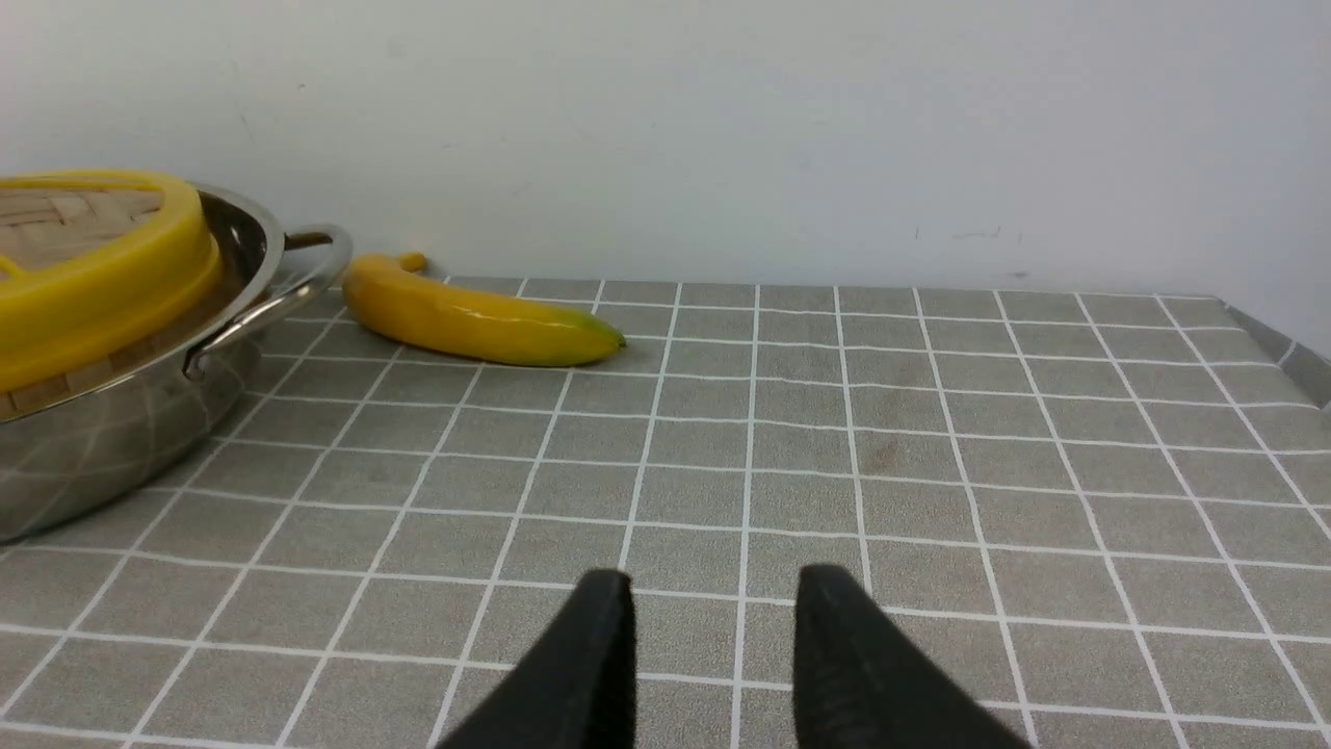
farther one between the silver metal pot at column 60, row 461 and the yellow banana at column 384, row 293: The yellow banana
